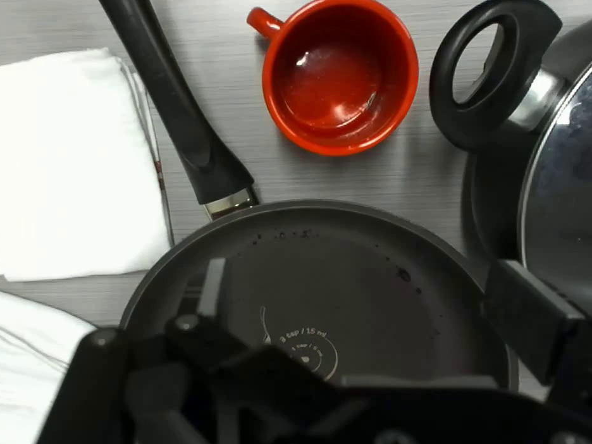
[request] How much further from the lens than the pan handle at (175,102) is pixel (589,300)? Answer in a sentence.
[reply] Taking the pan handle at (175,102) as the reference, pixel (589,300) is farther away by 93 mm.
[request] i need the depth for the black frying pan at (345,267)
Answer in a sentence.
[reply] Looking through the camera, the black frying pan at (345,267) is about 388 mm away.
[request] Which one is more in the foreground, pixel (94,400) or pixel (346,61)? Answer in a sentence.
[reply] In the depth comparison of pixel (94,400) and pixel (346,61), the closer one is pixel (94,400).
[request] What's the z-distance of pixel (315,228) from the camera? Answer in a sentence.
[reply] The depth of pixel (315,228) is 377 mm.
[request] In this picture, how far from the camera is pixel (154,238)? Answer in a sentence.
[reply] The distance between the lens and pixel (154,238) is 375 mm.
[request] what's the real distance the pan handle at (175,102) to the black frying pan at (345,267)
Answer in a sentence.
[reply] From the pan handle at (175,102) to the black frying pan at (345,267) it is 191 mm.
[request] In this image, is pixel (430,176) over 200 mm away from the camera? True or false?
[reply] true
